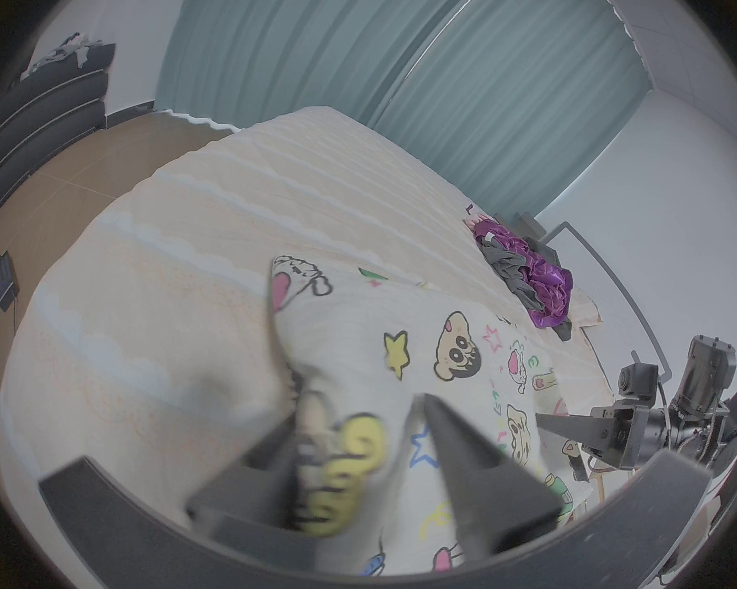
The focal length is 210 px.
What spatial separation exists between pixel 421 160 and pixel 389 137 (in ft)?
0.95

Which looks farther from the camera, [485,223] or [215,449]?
[485,223]

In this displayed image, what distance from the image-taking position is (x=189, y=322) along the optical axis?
0.09m

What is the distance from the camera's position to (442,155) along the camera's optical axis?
129.0 cm

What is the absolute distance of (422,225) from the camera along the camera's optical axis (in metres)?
0.34

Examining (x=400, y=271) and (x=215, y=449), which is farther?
(x=400, y=271)

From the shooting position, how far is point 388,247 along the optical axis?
0.778 ft

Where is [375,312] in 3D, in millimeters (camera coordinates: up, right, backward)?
(-9, 4, -110)

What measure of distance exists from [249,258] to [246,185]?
0.10 metres

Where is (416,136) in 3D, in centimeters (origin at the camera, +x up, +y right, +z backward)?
(106.6, 32.0, -118.4)

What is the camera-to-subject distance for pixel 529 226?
162.9 centimetres

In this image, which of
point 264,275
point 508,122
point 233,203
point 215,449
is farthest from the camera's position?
point 508,122

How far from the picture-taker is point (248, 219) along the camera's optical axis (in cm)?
15.3

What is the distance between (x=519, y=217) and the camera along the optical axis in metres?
1.71

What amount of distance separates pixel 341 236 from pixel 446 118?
59.31 inches

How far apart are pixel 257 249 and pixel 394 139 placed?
1.48 m

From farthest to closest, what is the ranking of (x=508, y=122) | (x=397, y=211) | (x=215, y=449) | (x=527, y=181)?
(x=527, y=181) > (x=508, y=122) > (x=397, y=211) > (x=215, y=449)

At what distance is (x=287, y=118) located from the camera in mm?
398

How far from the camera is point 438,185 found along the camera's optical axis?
78.6 centimetres

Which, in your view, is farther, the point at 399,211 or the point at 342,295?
the point at 399,211

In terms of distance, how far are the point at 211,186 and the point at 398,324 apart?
0.20m

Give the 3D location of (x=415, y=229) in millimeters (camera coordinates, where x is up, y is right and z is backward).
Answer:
(102, 73, -314)

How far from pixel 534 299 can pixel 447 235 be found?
0.27 m
